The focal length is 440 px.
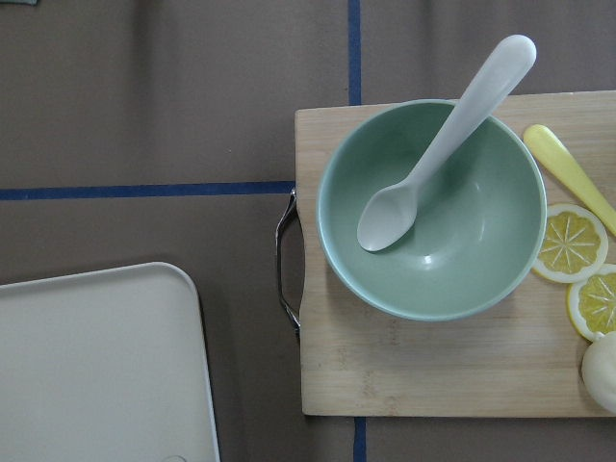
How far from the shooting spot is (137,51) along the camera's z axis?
38.7 centimetres

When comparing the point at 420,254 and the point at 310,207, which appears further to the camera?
the point at 310,207

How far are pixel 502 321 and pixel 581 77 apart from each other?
7.92 inches

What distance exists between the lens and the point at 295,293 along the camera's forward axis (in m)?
0.358

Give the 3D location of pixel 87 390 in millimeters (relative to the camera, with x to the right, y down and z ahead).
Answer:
(-185, 134, 371)

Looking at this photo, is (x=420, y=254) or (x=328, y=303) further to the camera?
(x=328, y=303)

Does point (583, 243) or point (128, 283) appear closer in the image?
point (583, 243)

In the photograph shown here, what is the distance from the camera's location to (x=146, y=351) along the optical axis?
0.368 metres

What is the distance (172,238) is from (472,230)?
9.27 inches

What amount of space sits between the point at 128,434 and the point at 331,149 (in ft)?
0.934

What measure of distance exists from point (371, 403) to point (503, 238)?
15.6cm

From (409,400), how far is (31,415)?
31.4 cm

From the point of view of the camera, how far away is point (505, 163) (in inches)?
10.95

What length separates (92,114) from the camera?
38.7 centimetres

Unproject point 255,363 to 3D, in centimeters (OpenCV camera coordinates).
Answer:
(-4.3, 10.8, 35.9)

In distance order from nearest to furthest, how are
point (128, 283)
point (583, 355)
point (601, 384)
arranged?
1. point (601, 384)
2. point (583, 355)
3. point (128, 283)

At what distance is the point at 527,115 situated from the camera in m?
0.336

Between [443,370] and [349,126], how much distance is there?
198 mm

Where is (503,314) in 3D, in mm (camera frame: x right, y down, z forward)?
(144, 63, 329)

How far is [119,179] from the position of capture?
38.0 cm

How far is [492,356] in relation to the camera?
0.328 m

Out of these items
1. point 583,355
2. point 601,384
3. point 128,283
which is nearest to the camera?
point 601,384

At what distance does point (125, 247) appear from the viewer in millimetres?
376
